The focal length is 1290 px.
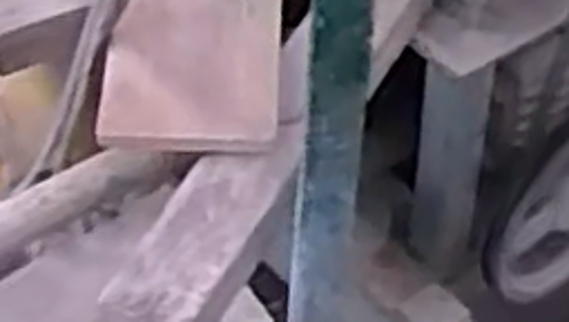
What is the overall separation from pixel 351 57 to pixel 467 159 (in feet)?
1.077

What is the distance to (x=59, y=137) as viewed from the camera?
3.500 feet

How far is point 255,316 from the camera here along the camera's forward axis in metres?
1.180

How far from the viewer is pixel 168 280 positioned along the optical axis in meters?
0.843

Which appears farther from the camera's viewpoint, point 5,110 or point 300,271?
point 5,110

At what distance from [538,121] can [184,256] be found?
1.299ft

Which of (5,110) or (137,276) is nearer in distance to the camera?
(137,276)

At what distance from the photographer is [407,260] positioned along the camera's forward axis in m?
1.144

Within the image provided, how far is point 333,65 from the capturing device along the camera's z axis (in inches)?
29.84

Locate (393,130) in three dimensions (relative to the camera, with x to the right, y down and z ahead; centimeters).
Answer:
(9.2, -2.5, 108.6)

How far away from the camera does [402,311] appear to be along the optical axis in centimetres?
113.0

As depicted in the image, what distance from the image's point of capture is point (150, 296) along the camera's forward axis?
835 mm

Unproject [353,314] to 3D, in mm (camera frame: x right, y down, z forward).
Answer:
(64, 140, 1194)

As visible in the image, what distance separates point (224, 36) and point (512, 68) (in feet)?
0.856

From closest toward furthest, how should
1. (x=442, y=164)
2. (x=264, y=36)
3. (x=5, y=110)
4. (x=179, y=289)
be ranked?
(x=179, y=289) < (x=264, y=36) < (x=442, y=164) < (x=5, y=110)

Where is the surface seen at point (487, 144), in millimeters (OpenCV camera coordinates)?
(174, -14, 1104)

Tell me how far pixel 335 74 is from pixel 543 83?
0.365 metres

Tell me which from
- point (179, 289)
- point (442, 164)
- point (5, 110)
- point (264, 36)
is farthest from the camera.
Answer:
point (5, 110)

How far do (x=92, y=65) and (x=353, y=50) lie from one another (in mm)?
254

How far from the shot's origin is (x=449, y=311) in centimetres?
112.4

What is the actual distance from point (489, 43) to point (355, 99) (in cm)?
24.3

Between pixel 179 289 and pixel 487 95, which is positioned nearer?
pixel 179 289

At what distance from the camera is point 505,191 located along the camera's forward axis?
111.5cm
